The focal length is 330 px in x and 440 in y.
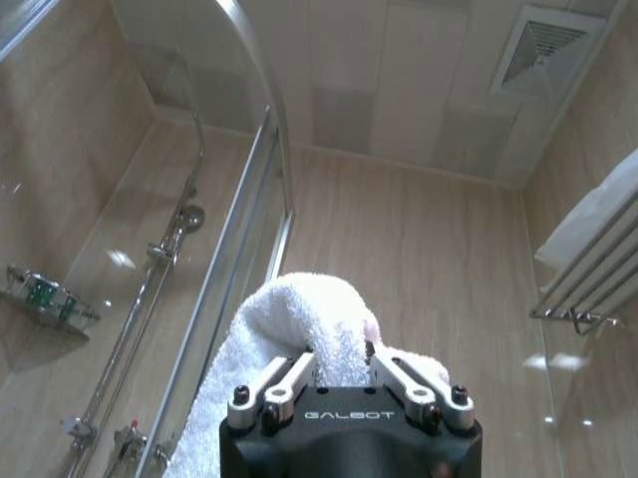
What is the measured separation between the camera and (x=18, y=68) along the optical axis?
1.087 m

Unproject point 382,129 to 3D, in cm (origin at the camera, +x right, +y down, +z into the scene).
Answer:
(27.2, -38.9, 147.8)

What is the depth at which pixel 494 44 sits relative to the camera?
1155 mm

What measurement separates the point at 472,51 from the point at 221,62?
1.021 metres

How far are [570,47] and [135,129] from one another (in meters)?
1.864

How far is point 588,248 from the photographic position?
764 millimetres

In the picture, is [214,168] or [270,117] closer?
[270,117]

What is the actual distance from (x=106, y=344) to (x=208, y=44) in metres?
1.003

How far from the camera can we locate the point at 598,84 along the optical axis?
1.088 meters

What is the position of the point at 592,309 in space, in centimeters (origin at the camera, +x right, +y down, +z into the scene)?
(77.1, 14.1, 92.1)

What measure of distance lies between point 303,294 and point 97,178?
1577mm

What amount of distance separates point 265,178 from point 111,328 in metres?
0.767

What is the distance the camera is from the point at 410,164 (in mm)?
1562

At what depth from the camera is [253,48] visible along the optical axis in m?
1.053

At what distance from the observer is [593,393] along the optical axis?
96.3 centimetres

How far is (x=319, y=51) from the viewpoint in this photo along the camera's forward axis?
4.295 ft

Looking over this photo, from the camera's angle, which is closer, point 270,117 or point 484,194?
point 270,117

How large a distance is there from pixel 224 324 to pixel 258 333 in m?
0.711

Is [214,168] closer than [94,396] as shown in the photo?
No

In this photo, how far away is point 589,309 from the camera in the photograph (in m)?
0.925

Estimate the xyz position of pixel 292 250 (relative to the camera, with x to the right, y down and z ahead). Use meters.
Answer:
(-0.128, 0.021, 1.394)
